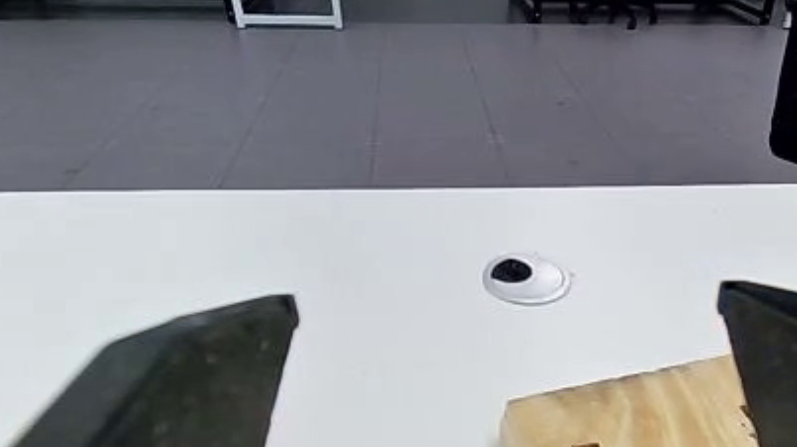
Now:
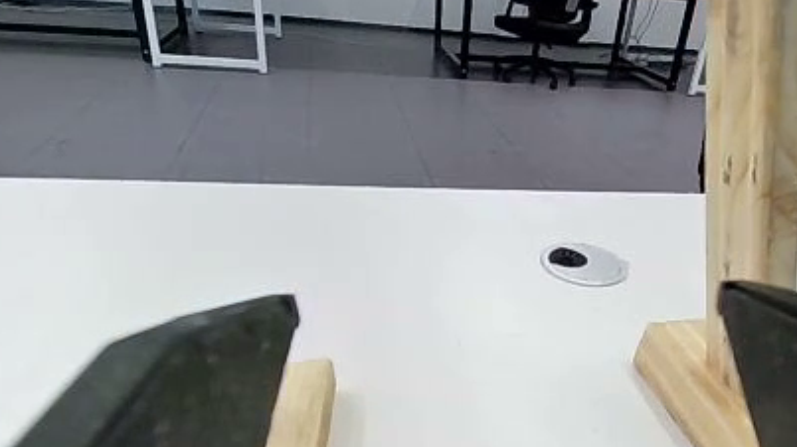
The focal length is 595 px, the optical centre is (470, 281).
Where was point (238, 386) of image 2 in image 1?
on the gripper
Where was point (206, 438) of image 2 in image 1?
on the gripper
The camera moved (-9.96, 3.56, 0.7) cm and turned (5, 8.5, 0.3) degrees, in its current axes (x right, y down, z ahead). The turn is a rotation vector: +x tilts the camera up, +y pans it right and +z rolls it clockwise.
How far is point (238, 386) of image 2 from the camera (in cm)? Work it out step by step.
Same point in image 1: it moves with the camera, so can't triangulate
Depth by eye ≈ 7.8 cm
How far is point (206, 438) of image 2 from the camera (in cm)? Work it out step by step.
Same point in image 1: it moves with the camera, so can't triangulate
Depth by eye ≈ 7.0 cm
